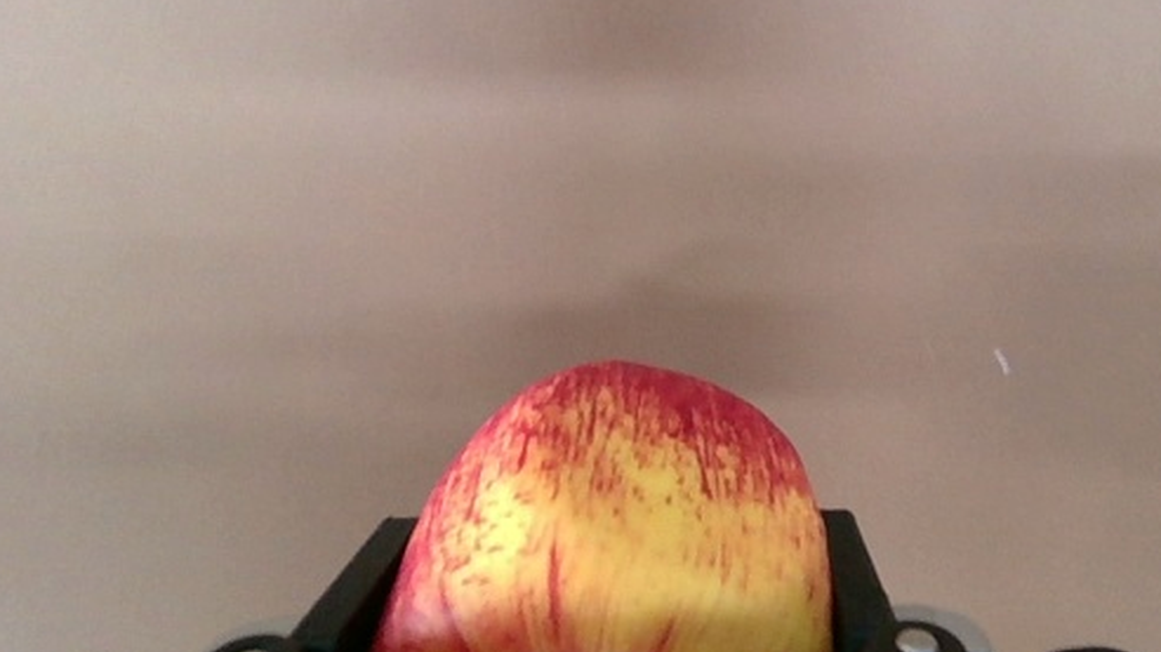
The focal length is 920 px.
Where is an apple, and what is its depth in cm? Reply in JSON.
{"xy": [613, 587], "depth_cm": 10.7}
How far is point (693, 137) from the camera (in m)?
0.229
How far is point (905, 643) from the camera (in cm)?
11.2
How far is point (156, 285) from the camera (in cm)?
23.9
